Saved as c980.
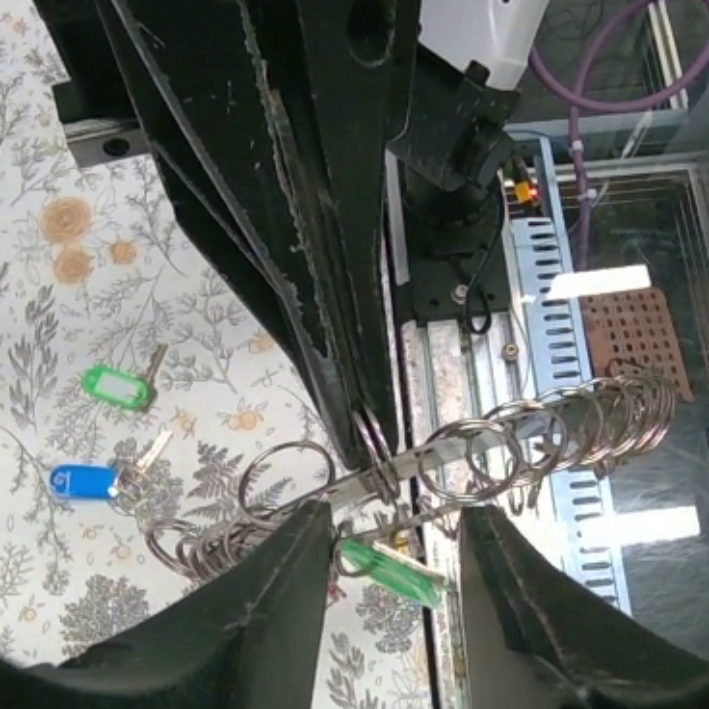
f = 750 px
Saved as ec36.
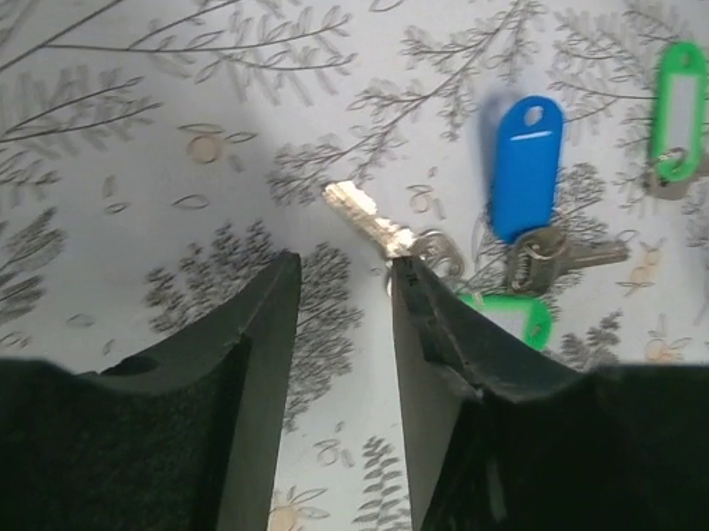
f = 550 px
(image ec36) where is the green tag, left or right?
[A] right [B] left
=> [A]
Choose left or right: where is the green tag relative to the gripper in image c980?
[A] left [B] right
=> [A]
